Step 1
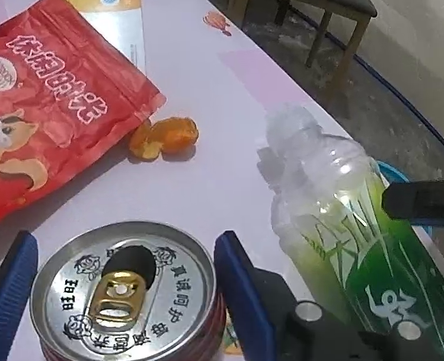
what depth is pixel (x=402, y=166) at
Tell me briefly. 114.9 centimeters.
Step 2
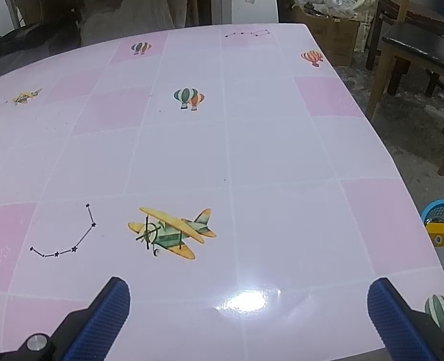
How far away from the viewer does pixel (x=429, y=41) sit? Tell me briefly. Estimated at 74.1 centimeters.
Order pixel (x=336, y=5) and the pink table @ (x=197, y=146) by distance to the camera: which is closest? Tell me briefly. It looks like the pink table @ (x=197, y=146) is nearer.
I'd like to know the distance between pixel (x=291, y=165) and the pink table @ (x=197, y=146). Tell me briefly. About 9.2 centimeters.
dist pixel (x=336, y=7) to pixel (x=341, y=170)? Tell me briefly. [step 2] Somewhere around 138.5 centimeters.
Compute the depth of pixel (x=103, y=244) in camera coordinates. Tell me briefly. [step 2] I'd estimate 21.5 centimeters.
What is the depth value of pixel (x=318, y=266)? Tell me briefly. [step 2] 19.1 centimeters, roughly.
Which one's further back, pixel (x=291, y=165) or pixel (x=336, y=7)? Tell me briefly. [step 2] Pixel (x=336, y=7) lies farther out.
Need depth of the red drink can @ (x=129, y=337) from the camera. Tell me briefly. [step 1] 9.0 centimeters or so.
